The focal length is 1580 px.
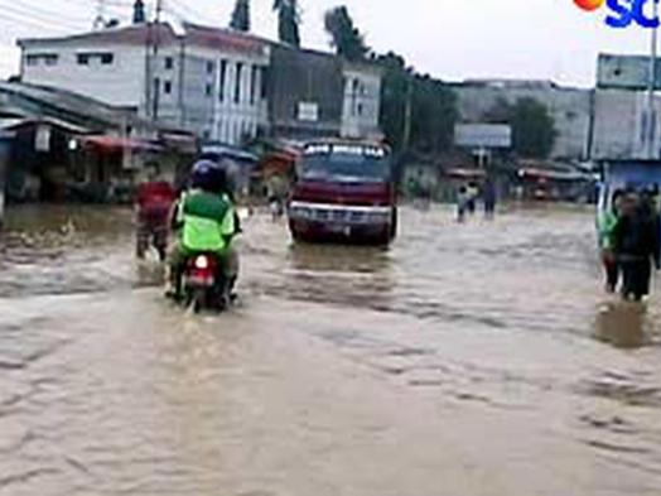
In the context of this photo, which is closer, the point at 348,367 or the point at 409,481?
the point at 409,481

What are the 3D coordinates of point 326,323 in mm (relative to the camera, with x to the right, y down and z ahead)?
(-46, 790, 16469)

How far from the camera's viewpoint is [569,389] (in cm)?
1257

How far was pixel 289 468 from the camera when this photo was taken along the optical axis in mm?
8602

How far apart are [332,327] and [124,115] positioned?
47495 millimetres

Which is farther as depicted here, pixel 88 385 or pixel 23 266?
pixel 23 266

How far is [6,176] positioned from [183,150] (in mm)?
13149

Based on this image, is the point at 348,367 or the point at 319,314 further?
the point at 319,314

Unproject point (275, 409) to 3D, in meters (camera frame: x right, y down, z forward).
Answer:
(-0.37, 1.08, 10.53)

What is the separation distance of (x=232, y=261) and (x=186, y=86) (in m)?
60.9

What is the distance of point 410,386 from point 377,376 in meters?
0.46

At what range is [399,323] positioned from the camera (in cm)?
1719

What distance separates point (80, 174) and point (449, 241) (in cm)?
1923

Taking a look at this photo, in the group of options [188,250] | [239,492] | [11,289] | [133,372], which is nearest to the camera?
[239,492]

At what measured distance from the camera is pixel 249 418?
1012cm

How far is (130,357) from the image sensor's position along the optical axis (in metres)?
12.7

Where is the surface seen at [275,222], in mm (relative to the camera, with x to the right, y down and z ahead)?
(-1510, -694, 43437)

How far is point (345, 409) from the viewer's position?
35.3 ft

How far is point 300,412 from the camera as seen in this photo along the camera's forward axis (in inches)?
413

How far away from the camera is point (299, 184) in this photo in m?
32.8

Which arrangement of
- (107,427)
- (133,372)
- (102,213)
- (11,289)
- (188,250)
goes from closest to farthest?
(107,427) < (133,372) < (188,250) < (11,289) < (102,213)

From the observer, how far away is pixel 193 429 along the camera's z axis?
9.62 meters

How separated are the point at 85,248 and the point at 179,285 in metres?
12.7
